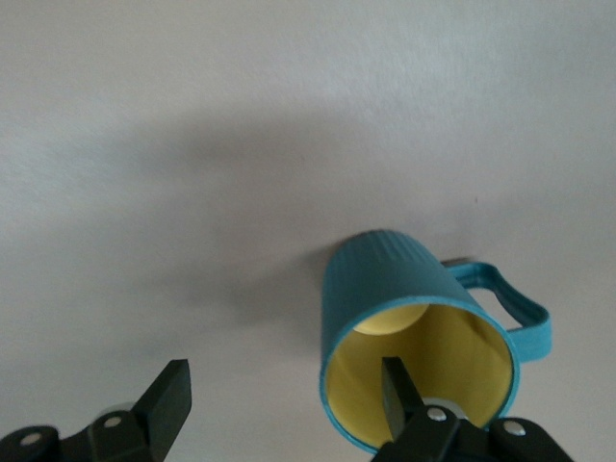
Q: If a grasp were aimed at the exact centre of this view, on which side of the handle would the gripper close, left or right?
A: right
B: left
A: B
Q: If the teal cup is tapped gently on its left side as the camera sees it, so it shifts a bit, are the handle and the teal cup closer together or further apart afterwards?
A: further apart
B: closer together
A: B
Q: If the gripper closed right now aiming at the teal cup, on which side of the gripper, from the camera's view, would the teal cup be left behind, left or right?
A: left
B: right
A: B
